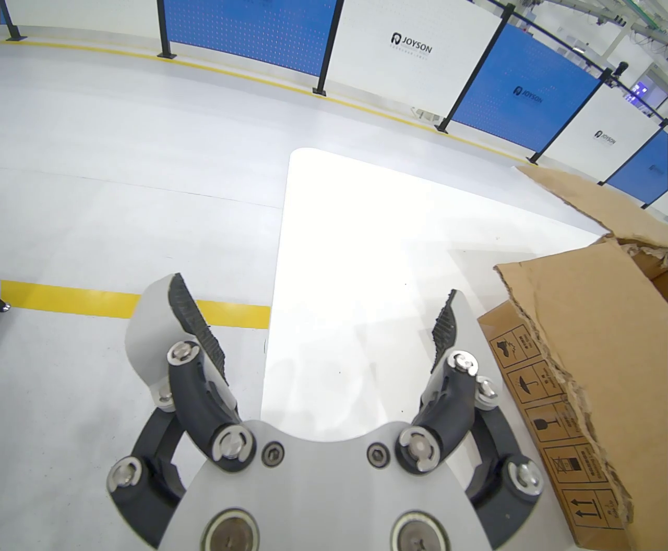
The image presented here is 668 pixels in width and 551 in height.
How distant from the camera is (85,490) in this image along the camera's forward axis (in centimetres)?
56.3

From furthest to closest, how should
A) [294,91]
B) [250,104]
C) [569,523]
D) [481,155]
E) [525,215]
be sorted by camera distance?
1. [481,155]
2. [294,91]
3. [250,104]
4. [525,215]
5. [569,523]

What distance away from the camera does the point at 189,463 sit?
2.156 feet

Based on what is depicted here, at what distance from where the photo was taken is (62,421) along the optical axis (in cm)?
62.2

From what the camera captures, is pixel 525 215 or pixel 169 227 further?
pixel 169 227

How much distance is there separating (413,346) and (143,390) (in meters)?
0.831

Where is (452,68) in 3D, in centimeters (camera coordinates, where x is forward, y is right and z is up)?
(228.6, 124.3, 206.0)

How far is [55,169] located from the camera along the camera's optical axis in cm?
106.2

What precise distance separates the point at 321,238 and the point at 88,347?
888mm

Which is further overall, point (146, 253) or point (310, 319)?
point (146, 253)

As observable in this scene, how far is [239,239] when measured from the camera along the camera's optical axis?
44.34 inches

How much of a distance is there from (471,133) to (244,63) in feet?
8.337

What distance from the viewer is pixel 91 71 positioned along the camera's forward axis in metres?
1.605

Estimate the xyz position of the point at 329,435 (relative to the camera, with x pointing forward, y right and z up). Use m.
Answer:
(0.194, 0.004, -0.122)

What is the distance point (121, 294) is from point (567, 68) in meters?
4.129

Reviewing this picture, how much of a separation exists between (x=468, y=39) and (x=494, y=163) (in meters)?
1.186

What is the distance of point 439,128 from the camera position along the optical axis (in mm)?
2719

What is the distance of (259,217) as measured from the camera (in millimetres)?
1232

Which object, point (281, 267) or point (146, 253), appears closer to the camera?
point (281, 267)

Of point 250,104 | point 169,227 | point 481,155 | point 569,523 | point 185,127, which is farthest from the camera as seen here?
point 481,155

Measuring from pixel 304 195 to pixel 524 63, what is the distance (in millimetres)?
3405

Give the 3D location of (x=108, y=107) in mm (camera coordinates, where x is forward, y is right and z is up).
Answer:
(1407, -1312, 1053)

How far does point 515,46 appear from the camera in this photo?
2118 millimetres
